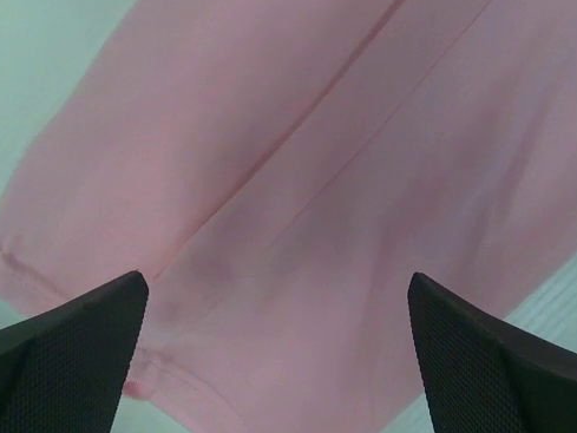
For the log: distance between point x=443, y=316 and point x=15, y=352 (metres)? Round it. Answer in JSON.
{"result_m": 0.10}
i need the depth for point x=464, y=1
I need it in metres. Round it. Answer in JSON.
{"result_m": 0.19}
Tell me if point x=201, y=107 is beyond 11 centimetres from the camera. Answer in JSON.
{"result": true}
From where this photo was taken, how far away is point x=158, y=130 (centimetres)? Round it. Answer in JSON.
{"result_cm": 22}
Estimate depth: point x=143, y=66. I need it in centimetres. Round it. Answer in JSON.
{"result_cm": 22}
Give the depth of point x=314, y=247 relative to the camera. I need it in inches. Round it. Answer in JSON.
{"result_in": 9}
